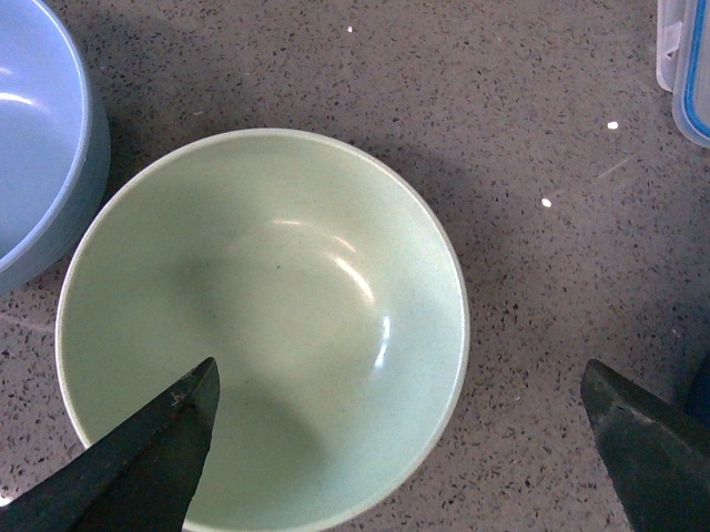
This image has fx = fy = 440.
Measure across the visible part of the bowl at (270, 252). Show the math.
Actual size ≈ 13.1 cm
Opposite edges: (109, 203), (424, 457)
Size in pixels = √((424 − 109)² + (457 − 203)²) = 405 px
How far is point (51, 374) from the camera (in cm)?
18.9
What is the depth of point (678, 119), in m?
0.225
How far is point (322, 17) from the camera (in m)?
0.225
